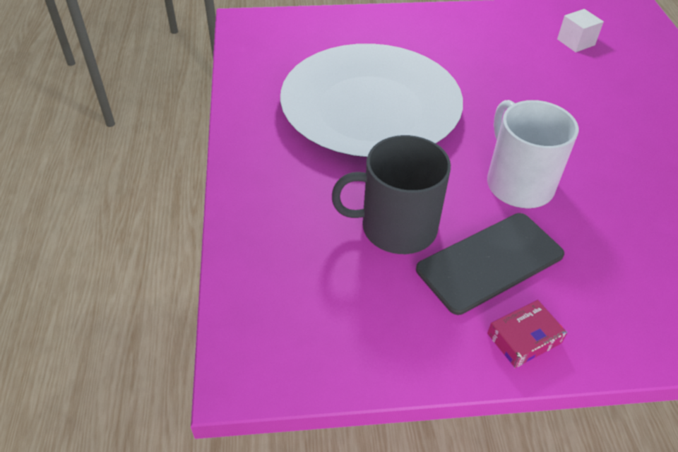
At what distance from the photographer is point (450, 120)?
0.841 m

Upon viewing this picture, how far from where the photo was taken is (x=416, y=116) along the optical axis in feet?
2.862

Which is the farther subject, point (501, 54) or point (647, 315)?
point (501, 54)

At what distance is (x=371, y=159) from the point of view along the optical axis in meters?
0.688

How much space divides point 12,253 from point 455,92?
129.3 cm

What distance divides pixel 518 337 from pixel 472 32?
22.68 inches

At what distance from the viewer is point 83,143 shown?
76.38 inches

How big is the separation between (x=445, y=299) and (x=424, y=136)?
0.250 m

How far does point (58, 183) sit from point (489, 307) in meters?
1.509

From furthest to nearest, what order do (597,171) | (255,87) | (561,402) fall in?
1. (255,87)
2. (597,171)
3. (561,402)

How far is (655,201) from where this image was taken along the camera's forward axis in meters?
0.780

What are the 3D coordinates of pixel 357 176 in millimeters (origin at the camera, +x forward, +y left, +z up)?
(676, -20, 52)

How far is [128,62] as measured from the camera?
2218 millimetres

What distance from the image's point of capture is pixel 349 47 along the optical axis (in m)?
0.943

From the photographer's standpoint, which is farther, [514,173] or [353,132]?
[353,132]

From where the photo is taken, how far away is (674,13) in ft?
8.222

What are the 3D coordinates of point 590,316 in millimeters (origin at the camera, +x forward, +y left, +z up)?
(667, -261, -94)
